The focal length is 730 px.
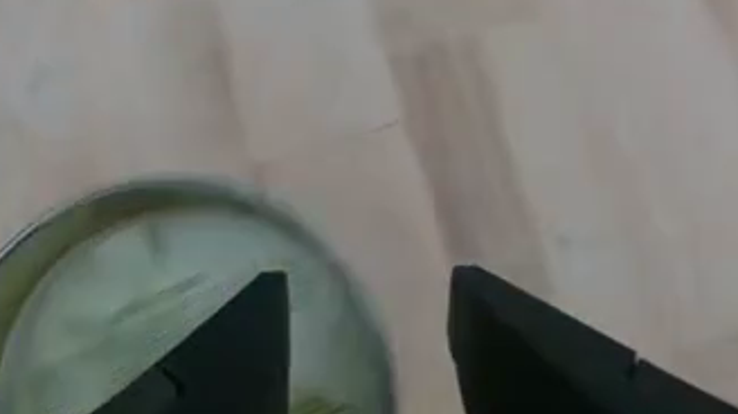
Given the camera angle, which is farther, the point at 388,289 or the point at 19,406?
the point at 388,289

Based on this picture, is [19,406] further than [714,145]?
No

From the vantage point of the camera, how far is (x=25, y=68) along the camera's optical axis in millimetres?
227

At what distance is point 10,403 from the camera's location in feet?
0.43

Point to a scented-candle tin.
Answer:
(133,338)

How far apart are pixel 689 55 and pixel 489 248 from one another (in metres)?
0.08

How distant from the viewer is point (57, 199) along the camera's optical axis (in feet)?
0.71

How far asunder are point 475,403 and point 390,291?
0.359 ft

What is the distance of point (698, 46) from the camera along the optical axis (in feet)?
0.72

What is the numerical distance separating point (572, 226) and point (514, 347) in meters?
0.13

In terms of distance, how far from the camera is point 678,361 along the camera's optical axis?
0.656 ft

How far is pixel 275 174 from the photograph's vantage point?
215 mm

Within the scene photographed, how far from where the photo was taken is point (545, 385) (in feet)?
0.25

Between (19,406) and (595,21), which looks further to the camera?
(595,21)

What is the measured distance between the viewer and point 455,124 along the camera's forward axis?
217 millimetres

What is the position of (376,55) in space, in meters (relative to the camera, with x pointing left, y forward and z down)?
(-0.002, 0.223, -0.047)

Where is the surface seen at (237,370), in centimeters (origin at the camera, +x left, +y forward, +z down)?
(1.3, 7.3, 1.6)

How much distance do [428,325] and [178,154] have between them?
0.293 ft
